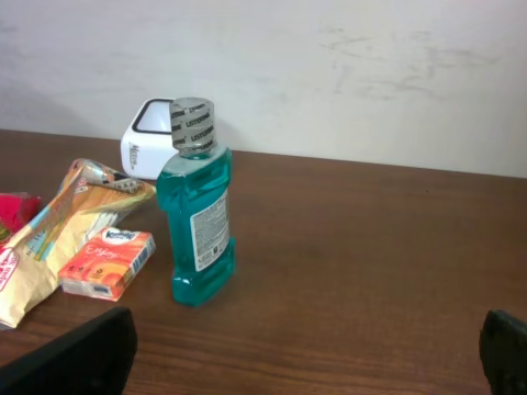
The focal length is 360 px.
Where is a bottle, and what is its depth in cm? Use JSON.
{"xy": [195, 173], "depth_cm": 26.2}
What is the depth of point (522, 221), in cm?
49.0
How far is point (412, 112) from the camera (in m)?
0.58
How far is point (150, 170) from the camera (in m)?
0.51
